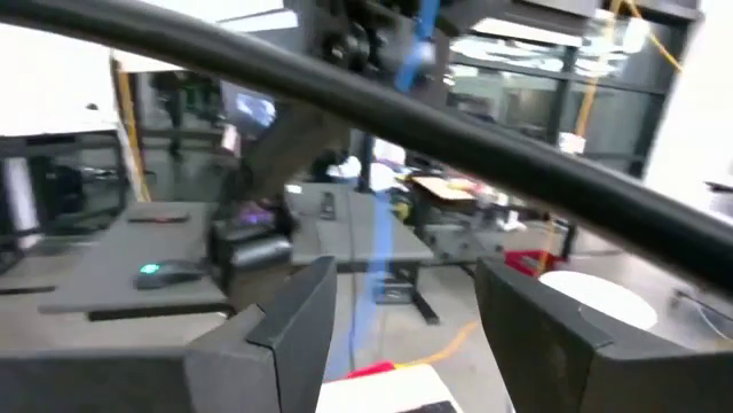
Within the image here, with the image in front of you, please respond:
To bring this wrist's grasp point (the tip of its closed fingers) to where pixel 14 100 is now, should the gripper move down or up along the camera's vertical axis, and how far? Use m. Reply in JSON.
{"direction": "up", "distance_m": 0.628}

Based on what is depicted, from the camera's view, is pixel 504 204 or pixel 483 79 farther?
pixel 483 79

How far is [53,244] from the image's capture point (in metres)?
2.689

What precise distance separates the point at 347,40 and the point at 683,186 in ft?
17.553

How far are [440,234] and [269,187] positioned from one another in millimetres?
3364

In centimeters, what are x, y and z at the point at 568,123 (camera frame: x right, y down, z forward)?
(217.2, -93.5, 408.8)

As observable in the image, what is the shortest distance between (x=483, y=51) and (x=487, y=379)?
307.0 centimetres

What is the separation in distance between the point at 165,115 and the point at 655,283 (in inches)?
172.49

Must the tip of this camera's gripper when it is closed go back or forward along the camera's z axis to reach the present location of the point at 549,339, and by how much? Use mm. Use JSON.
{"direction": "back", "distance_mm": 42}

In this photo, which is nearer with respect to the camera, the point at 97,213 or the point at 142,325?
the point at 142,325

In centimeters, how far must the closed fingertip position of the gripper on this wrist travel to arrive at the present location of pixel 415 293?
249.6

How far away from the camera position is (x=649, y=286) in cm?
307.5

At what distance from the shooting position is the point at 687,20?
3.988 m

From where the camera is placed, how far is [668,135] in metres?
4.319

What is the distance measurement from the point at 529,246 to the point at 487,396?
203.9cm

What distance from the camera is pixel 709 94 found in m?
3.879

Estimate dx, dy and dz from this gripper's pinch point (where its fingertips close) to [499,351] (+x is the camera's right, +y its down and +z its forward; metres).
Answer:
(0.020, 0.016, -0.021)

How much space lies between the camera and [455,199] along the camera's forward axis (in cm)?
209.2

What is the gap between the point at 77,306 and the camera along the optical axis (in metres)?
0.676

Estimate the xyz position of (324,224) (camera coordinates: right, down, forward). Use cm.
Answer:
(-12.9, 4.4, 97.8)

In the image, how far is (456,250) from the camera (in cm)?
344.2

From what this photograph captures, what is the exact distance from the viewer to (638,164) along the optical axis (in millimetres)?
4651

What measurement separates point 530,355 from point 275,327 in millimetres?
51

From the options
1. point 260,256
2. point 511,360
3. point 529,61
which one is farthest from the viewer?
point 529,61

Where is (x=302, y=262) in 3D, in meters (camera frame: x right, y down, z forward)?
(-0.149, 0.116, 0.783)

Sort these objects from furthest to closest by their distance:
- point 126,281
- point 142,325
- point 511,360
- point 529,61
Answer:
point 529,61 → point 142,325 → point 126,281 → point 511,360

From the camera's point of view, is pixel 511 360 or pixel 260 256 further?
pixel 260 256
